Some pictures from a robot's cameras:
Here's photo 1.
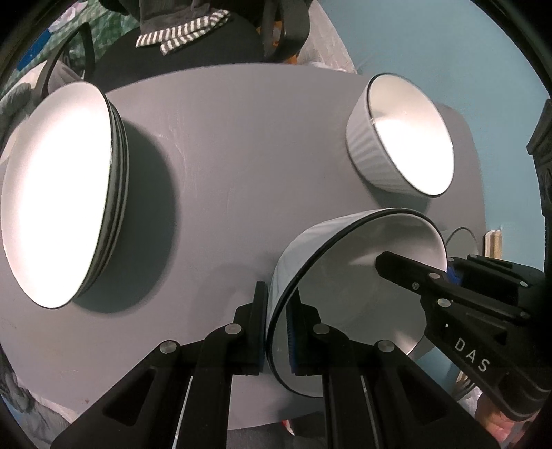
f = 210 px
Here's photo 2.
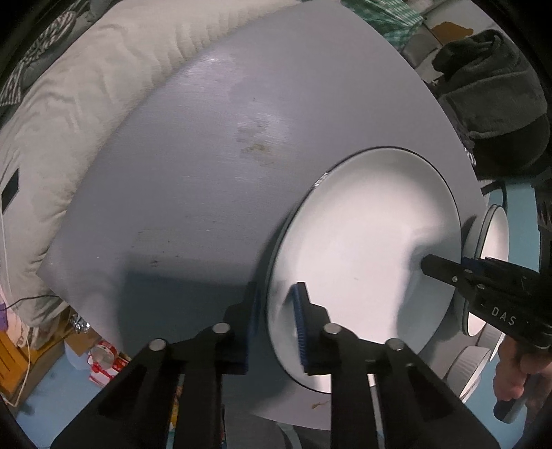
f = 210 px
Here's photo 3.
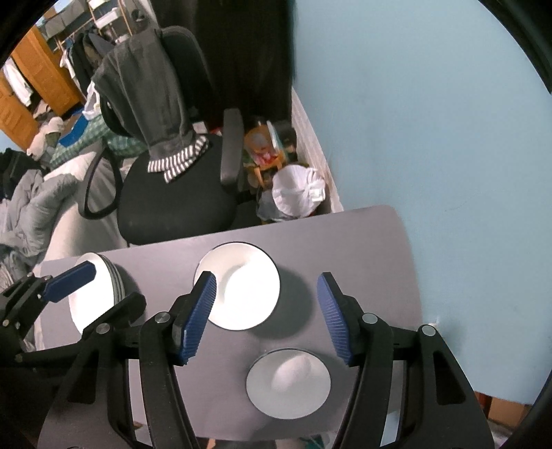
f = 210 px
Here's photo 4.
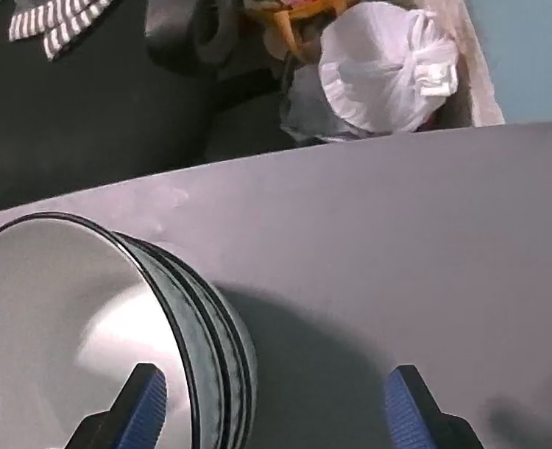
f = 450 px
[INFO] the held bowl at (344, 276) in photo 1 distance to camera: 5.2 inches.
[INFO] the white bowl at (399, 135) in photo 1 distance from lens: 7.1 inches.
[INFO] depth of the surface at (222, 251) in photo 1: 6.3 inches.
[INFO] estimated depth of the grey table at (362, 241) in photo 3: 12.6 inches.
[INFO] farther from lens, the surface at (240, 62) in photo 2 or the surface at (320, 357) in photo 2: The surface at (240, 62) in photo 2.
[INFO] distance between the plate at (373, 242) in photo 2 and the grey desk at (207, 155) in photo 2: 4.7 inches.
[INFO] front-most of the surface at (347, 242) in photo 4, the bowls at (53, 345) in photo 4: The bowls at (53, 345) in photo 4.
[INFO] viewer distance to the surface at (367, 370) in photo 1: 2.4 inches.
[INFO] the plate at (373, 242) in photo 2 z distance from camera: 5.3 inches.
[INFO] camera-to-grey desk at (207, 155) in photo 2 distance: 4.4 inches.
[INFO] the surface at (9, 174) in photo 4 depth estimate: 21.0 inches.
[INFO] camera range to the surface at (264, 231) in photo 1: 6.6 inches.
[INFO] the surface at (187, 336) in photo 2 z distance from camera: 4.7 inches.
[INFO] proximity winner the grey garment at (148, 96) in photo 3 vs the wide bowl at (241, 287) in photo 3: The wide bowl.
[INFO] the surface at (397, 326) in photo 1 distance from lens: 5.0 inches.
